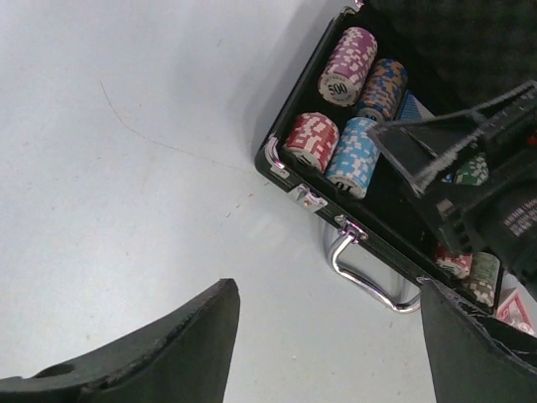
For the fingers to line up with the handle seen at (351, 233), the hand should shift 0.02m right.
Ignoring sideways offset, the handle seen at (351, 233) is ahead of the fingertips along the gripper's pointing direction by 0.15m.
